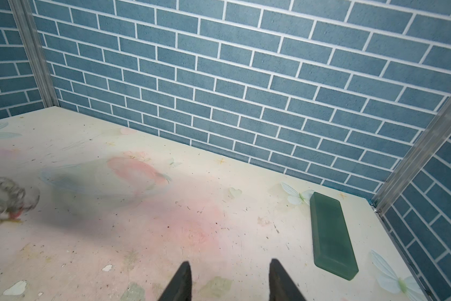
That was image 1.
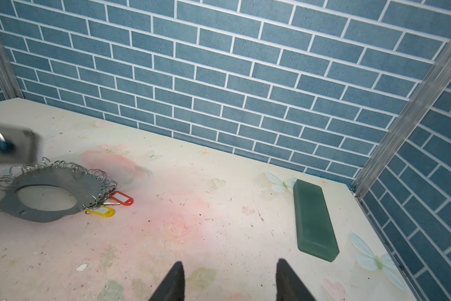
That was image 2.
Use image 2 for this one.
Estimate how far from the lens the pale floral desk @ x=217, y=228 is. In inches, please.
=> 14.0 inches.
